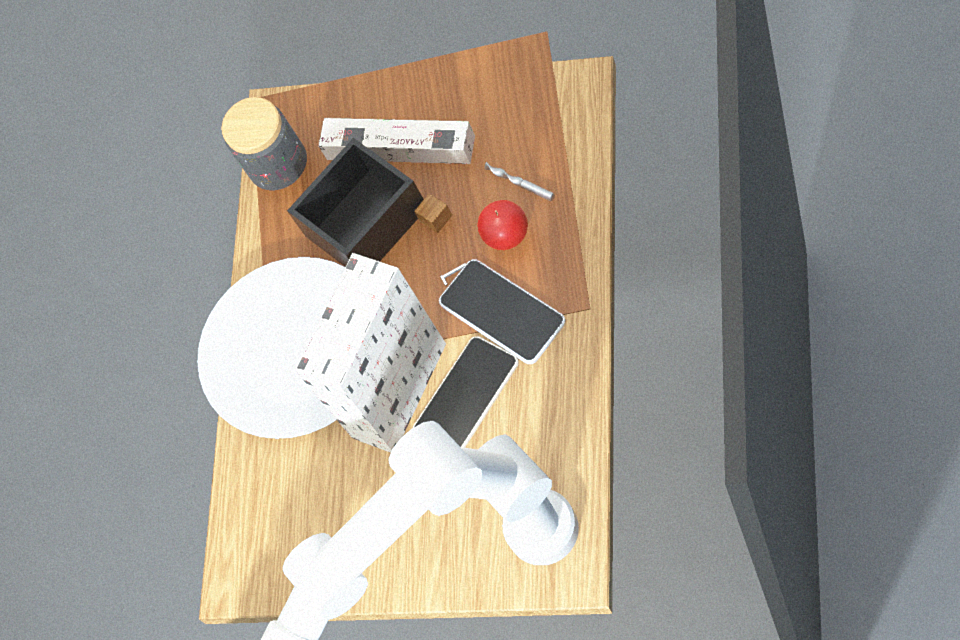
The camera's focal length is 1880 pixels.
Input: Any idea how far the jar at pixel [264, 143] is from the box at pixel [372, 353]? Use feet.
Output: 1.3
Input: Tell me how far into the scene the phone at pixel [470, 389] sits, measured from the camera. Use feet.
Output: 7.6
Input: Which object has the greater depth, the point at [412, 305] or the point at [232, 70]?
Output: point at [232, 70]
Input: Please tell me the depth of the box at pixel [372, 353] as seen from the camera. Use feet.
Output: 7.1
Input: For the point at [268, 195] and the point at [350, 406], whose distance to the camera is larger?
Output: point at [268, 195]
